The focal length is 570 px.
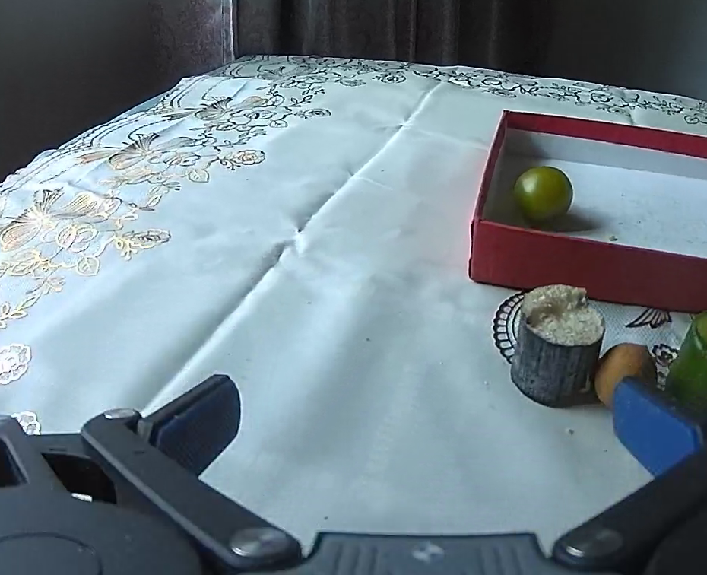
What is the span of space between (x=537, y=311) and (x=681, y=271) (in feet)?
0.278

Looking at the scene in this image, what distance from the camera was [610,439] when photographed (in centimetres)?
19.1

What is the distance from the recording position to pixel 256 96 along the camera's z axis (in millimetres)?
541

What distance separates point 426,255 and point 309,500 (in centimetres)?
15.6

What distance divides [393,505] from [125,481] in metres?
0.113

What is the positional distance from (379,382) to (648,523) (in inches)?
6.39

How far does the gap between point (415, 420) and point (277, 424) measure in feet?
0.167

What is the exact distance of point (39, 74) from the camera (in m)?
0.693

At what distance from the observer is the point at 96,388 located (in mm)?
218

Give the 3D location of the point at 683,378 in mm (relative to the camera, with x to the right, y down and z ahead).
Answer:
(127, 38, 193)

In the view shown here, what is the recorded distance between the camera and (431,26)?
0.934 m

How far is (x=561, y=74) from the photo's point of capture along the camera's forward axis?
1.234 meters

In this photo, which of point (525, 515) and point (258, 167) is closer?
point (525, 515)

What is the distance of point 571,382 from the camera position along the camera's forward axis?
7.94 inches

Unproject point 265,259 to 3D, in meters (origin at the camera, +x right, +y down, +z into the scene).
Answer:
(-0.046, -0.014, 0.297)

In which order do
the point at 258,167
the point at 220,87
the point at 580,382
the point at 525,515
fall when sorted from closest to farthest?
1. the point at 525,515
2. the point at 580,382
3. the point at 258,167
4. the point at 220,87

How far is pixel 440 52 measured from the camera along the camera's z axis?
968 millimetres

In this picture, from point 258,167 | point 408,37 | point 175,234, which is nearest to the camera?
point 175,234

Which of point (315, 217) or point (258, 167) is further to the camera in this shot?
point (258, 167)

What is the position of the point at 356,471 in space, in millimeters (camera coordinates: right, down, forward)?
(0, 63, 187)

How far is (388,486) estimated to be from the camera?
18.2 cm

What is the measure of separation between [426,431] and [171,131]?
0.378m

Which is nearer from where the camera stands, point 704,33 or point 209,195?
point 209,195
